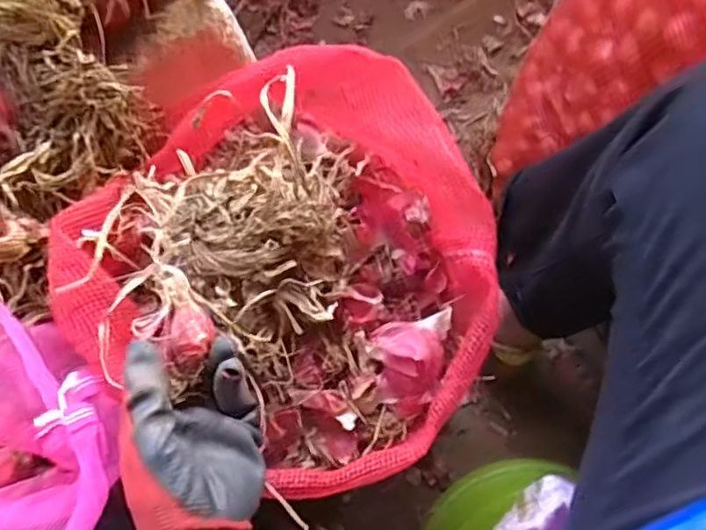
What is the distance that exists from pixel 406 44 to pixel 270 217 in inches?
24.10

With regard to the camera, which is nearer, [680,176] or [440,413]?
[680,176]

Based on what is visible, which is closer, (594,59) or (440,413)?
(440,413)

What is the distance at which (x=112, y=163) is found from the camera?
1.706 feet

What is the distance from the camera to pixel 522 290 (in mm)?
651

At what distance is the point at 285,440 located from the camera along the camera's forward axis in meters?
0.456

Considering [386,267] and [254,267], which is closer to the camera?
[254,267]

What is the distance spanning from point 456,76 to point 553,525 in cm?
65.0

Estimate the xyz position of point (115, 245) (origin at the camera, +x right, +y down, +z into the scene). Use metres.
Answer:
(-0.180, -0.015, 0.457)

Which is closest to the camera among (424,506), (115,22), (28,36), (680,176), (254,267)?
(680,176)

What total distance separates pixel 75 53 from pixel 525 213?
43.3 cm

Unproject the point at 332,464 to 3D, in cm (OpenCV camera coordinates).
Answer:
(-1.5, 14.9, 44.9)

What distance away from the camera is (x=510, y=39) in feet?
2.977

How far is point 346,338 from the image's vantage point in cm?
46.9

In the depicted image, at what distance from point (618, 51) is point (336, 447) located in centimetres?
42.8

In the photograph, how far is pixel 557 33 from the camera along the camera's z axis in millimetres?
667

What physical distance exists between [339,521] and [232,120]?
0.504 meters

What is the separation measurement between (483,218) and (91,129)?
32.1 centimetres

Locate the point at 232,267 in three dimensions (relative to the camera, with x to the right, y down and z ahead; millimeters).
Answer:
(-84, 2, 417)

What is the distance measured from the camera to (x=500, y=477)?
685 millimetres

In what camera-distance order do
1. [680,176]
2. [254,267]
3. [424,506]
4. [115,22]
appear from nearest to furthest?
[680,176], [254,267], [115,22], [424,506]

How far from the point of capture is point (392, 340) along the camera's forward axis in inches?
17.99

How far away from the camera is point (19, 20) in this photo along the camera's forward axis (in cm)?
46.1
